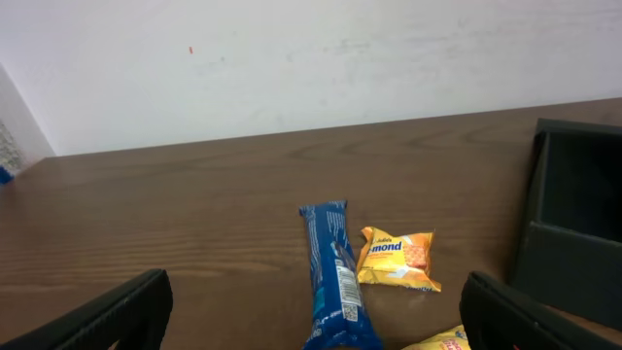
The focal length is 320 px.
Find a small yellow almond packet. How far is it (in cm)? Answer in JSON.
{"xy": [394, 259], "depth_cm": 27.8}
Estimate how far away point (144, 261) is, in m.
0.349
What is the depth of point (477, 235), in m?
0.329
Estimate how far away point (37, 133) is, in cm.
62.8
